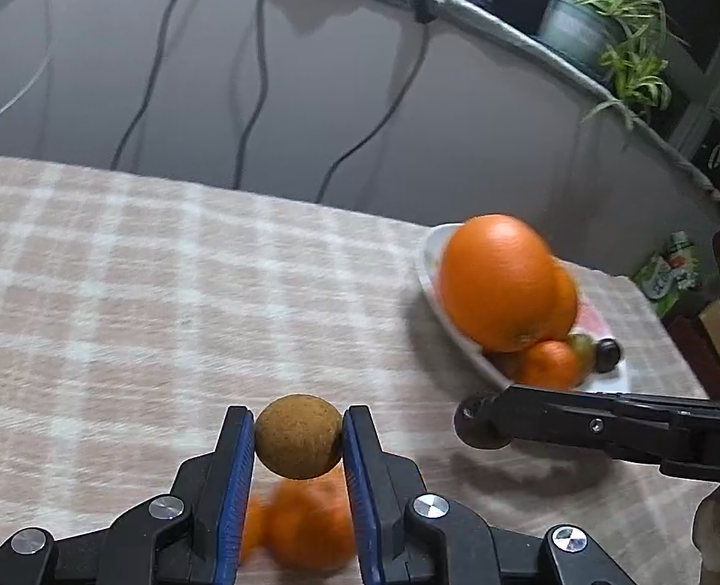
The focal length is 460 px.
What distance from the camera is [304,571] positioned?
144 millimetres

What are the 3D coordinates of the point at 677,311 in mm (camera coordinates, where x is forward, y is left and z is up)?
(804, -678, -35)

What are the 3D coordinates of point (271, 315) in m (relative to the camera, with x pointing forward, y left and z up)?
(0.236, 0.046, -0.012)

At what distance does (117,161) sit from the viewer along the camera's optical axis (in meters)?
0.440

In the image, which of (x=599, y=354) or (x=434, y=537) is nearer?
(x=434, y=537)

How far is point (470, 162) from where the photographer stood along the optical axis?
1.901 ft

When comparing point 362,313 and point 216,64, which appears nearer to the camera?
point 362,313

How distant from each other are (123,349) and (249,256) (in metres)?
0.102

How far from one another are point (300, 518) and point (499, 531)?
0.258ft

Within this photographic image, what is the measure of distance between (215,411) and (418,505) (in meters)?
0.124

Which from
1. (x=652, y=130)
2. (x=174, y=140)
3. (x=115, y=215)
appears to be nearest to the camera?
(x=115, y=215)

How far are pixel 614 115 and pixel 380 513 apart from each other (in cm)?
70.1

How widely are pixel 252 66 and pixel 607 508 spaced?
1.579 ft

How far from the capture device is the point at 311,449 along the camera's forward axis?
11.8 centimetres

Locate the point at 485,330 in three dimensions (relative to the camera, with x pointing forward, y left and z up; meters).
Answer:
(0.218, -0.061, -0.018)

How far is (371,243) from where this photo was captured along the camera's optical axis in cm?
33.2

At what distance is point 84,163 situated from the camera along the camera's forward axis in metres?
0.425

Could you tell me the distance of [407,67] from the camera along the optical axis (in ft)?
1.528

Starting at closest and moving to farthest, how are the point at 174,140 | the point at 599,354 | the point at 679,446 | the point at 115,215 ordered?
1. the point at 679,446
2. the point at 115,215
3. the point at 599,354
4. the point at 174,140

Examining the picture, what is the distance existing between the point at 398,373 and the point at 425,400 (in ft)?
0.067

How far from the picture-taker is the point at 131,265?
0.216 meters

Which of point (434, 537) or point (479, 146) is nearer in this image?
point (434, 537)

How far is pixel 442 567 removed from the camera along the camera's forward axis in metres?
0.065
